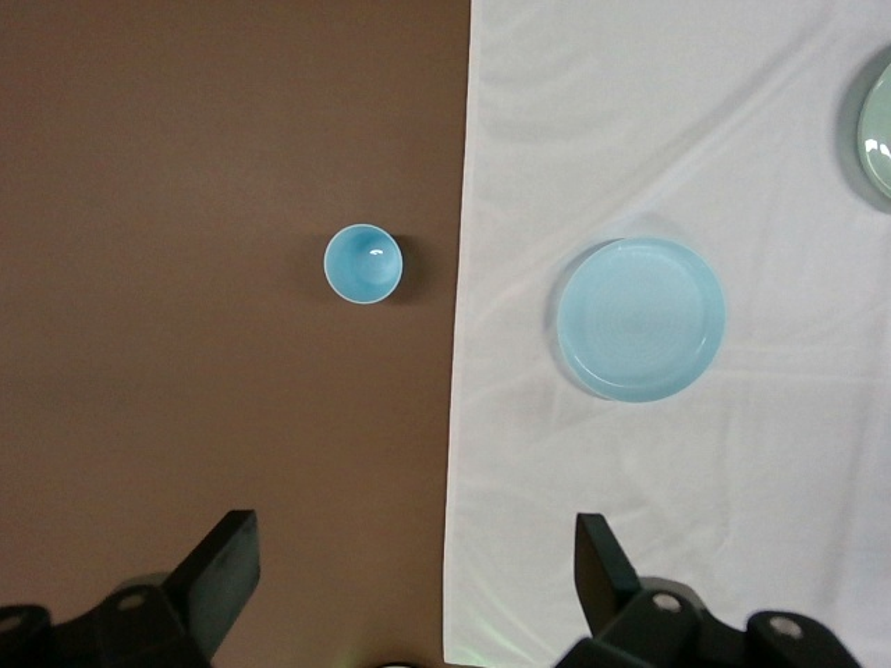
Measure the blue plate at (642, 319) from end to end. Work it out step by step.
Actual span ≈ 19.1 cm
Edge pixels: (553, 320), (724, 320)
Span in pixels = 724 - 553 = 171 px
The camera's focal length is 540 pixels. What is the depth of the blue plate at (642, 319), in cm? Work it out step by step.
Distance from the camera = focal length × actual span / span in pixels = 540 × 19.1 / 171 = 60.3 cm
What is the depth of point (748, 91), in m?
0.56
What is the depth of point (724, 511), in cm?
64.2
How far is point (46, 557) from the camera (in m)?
0.66
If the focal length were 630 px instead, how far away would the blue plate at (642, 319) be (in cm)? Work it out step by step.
Distance from the camera = focal length × actual span / span in pixels = 630 × 19.1 / 171 = 70.4 cm
